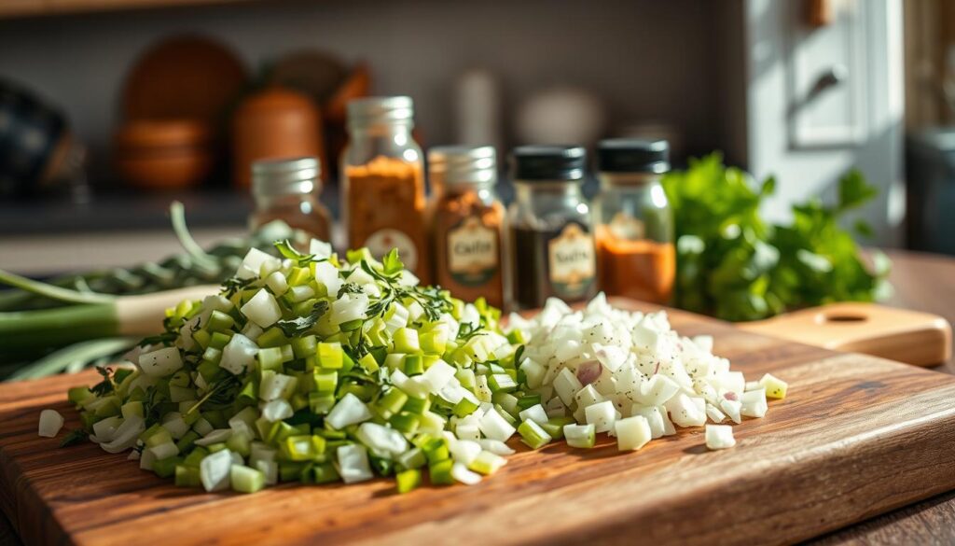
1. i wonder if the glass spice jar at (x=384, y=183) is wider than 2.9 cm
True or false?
True.
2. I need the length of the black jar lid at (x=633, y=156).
About 4.4 cm.
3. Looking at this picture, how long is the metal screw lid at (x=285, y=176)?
Around 4.3 cm long.
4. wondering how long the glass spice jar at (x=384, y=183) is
I make the glass spice jar at (x=384, y=183) about 12.0 cm.
